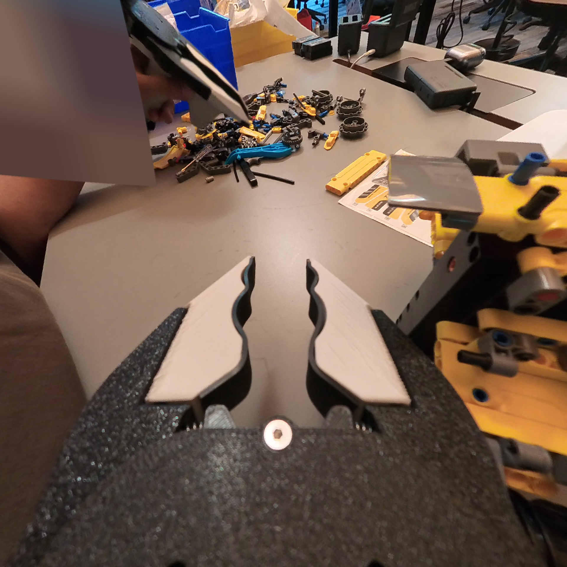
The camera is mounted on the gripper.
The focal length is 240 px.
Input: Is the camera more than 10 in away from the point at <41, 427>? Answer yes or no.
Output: No
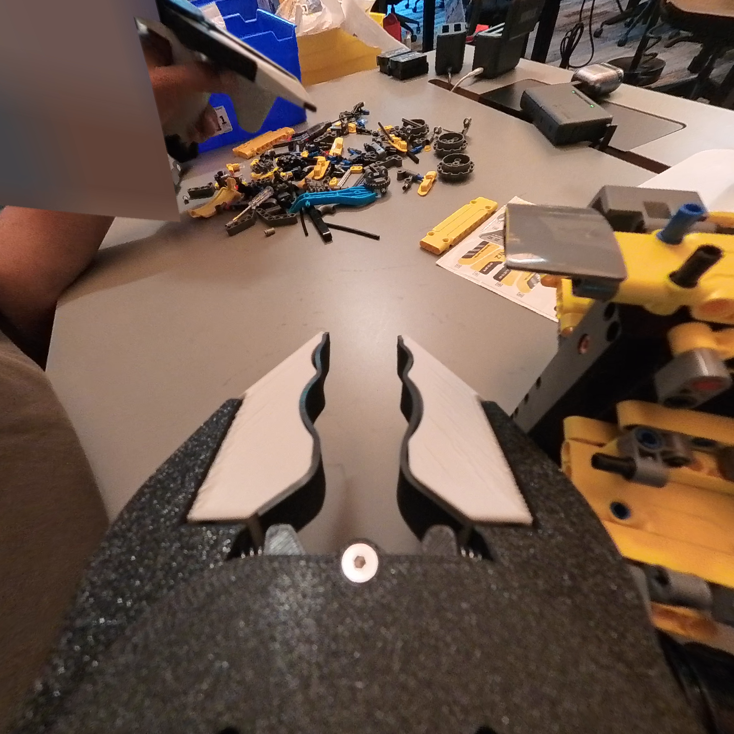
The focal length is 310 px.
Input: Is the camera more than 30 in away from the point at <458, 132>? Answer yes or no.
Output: No
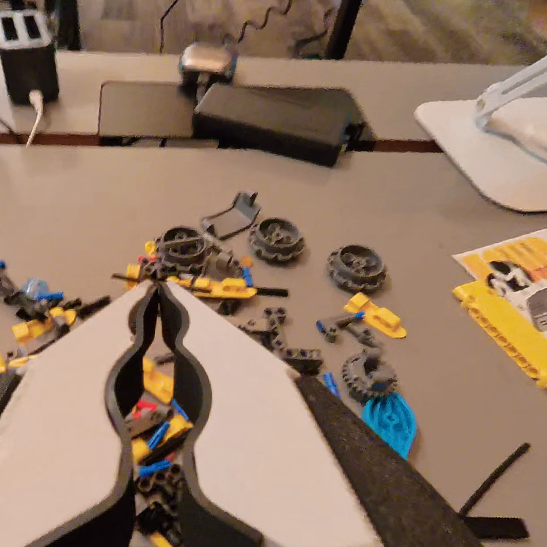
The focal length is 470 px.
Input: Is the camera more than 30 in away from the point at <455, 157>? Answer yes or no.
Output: No
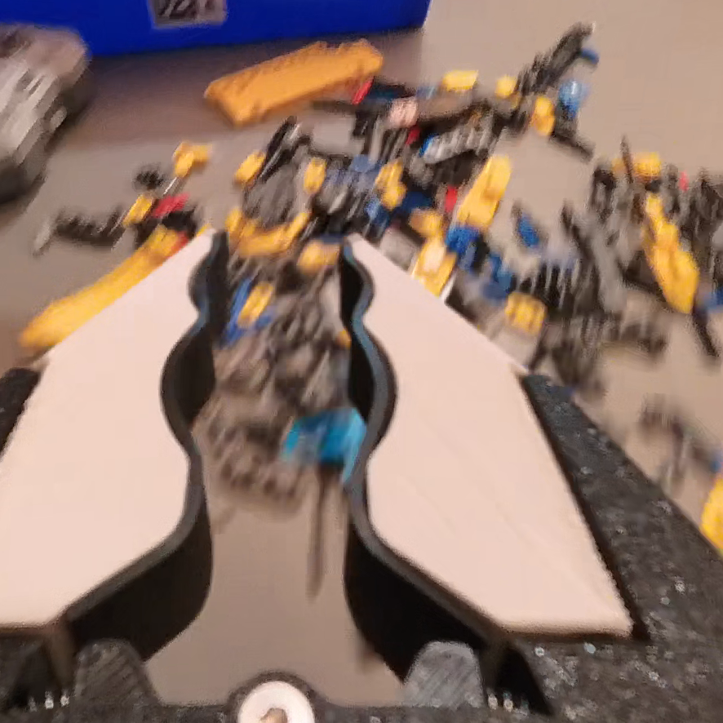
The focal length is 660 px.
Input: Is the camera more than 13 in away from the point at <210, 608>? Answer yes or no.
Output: No
